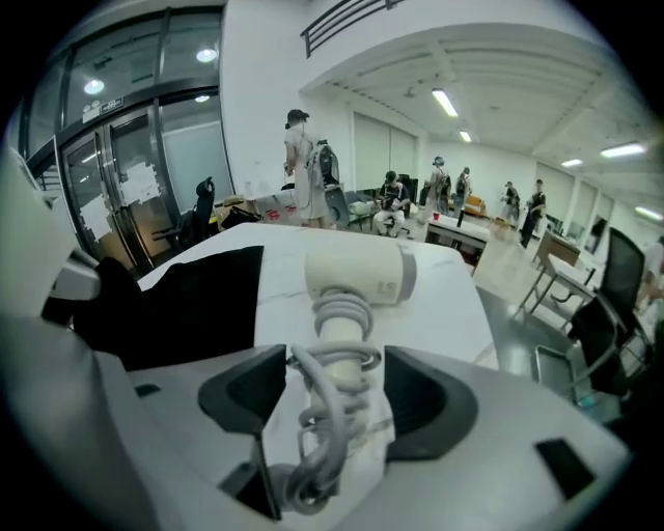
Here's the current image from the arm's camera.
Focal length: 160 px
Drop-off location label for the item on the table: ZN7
[request] Give me the difference in range between the spot at (289, 151) and the spot at (384, 274), the first being farther. Answer in centimetres. Number only.
[reply] 115.2
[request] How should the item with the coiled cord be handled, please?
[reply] Gently, without tugging the cord.
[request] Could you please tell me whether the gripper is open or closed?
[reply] It is open.
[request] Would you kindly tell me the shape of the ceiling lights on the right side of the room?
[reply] Long and rectangular.
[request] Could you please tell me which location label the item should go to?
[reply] The item should go to the location labelled ZN7.
